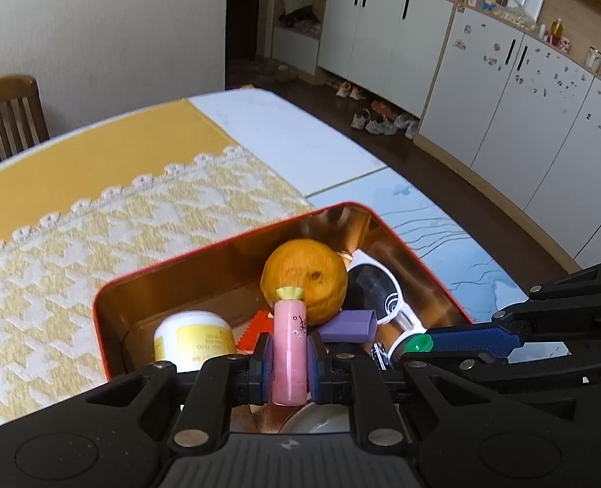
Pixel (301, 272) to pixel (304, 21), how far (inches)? 114.0 in.
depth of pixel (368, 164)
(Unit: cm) 37.8 cm.
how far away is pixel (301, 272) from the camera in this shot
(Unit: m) 0.182 m.
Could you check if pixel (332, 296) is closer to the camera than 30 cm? Yep.
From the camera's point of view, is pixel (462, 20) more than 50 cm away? Yep.
